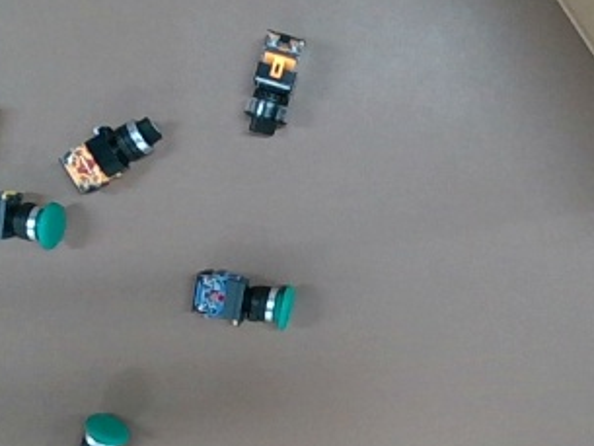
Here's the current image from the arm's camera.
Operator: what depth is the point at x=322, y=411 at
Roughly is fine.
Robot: About 643 mm.
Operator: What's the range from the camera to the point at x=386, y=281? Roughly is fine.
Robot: The depth is 627 mm.
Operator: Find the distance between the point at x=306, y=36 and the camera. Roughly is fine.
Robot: Estimated at 610 mm.
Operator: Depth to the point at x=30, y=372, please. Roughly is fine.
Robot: 654 mm from the camera.
